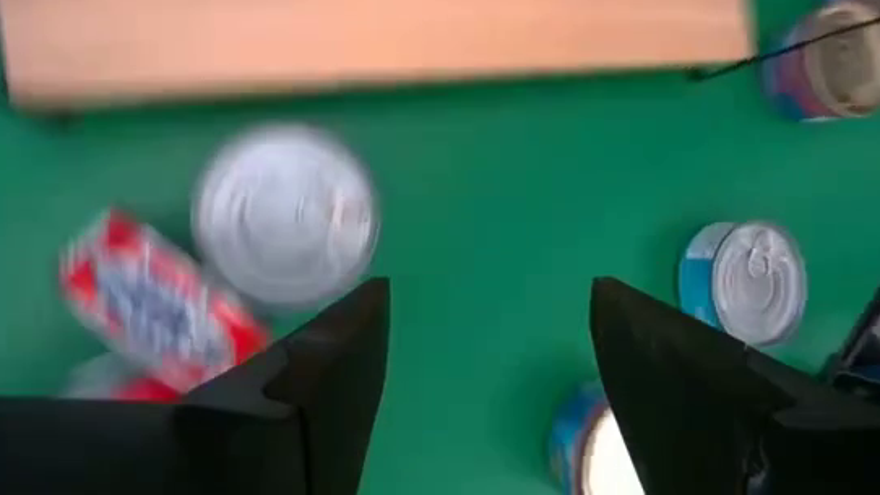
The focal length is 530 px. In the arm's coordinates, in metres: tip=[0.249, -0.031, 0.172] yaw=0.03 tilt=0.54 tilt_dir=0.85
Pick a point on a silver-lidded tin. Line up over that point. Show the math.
Silver-lidded tin: pixel (284, 216)
Spot straight below the gripper: (327, 257)
Error right in the picture ≈ -0.020 m
Error up in the picture ≈ 0.020 m
Picture right, in the arm's axes = (cos(yaw), sin(yaw)) = (cos(0.03), sin(0.03)) = (1.000, 0.030)
Picture up, in the arm's axes = (-sin(yaw), cos(yaw)) = (-0.030, 1.000)
Move = error right · picture right + error up · picture up = -0.020 · (1.000, 0.030) + 0.020 · (-0.030, 1.000) = (-0.021, 0.019) m
Target = tip + move = (0.249, -0.031) + (-0.021, 0.019) = (0.228, -0.012) m
Length of the move = √((-0.021)² + 0.019²) = 0.028 m
Lined up already (within 0.02 m)? 0.028 ≥ 0.02, so no
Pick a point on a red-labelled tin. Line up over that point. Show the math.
Red-labelled tin: pixel (155, 301)
Spot straight below the gripper: (327, 257)
Error right in the picture ≈ -0.071 m
Error up in the picture ≈ -0.013 m
Picture right, in the arm's axes = (cos(yaw), sin(yaw)) = (cos(0.03), sin(0.03)) = (1.000, 0.030)
Picture up, in the arm's axes = (-sin(yaw), cos(yaw)) = (-0.030, 1.000)
Move = error right · picture right + error up · picture up = -0.071 · (1.000, 0.030) + (-0.013) · (-0.030, 1.000) = (-0.071, -0.015) m
Target = tip + move = (0.249, -0.031) + (-0.071, -0.015) = (0.178, -0.046) m
Length of the move = √((-0.071)² + (-0.015)²) = 0.073 m
Lined up already (within 0.02 m)? 0.073 ≥ 0.02, so no
